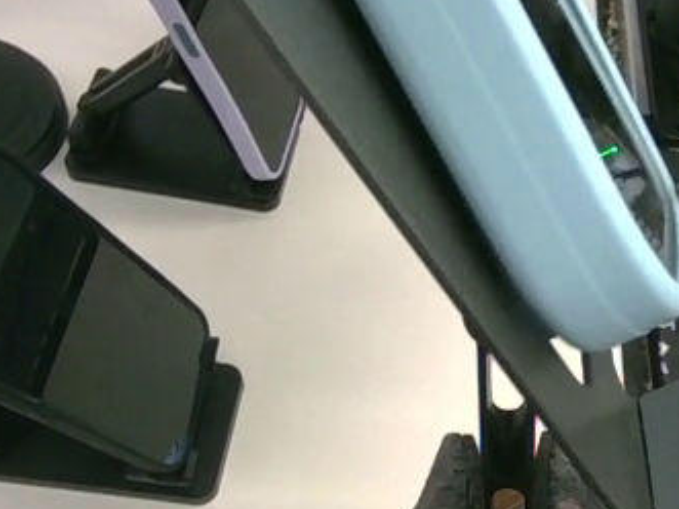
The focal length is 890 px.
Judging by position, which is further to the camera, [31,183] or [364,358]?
[364,358]

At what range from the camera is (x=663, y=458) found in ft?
0.318

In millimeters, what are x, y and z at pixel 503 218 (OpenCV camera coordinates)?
(14, -3, 77)

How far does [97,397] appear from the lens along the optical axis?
0.347 meters

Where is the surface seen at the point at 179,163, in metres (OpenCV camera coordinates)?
(-0.083, -0.048, 0.519)

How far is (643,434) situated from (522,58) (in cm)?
5.1

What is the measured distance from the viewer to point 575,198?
0.075 meters

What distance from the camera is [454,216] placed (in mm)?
78

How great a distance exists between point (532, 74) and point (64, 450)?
15.42 inches

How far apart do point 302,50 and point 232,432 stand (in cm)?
38.3

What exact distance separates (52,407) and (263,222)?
0.201 meters

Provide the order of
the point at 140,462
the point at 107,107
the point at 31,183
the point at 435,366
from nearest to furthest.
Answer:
1. the point at 31,183
2. the point at 140,462
3. the point at 435,366
4. the point at 107,107

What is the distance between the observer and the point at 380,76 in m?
0.076

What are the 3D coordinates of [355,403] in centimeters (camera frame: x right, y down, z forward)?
(0.9, 7.4, 44.3)

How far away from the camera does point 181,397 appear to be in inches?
15.78

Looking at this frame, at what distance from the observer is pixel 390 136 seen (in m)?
0.074

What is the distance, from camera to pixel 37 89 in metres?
0.539

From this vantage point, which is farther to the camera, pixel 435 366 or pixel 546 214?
pixel 435 366

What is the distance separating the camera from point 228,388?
0.440 metres

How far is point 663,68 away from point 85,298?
1.299ft

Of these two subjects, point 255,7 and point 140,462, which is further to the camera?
point 140,462

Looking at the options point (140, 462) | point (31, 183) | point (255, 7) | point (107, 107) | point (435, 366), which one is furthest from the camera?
point (107, 107)

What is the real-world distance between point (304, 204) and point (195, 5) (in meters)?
0.131
